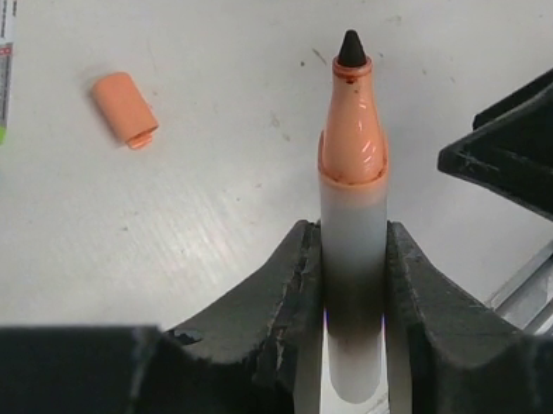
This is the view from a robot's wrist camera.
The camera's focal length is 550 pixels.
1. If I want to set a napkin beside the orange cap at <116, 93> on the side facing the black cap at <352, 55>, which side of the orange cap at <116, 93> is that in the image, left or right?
Right.
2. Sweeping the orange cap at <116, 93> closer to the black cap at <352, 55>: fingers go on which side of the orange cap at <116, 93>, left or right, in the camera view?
Left.
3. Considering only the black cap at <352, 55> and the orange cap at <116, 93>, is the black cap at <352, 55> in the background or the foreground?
The foreground.
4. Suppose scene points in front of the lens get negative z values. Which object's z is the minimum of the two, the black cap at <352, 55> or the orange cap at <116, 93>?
The orange cap.
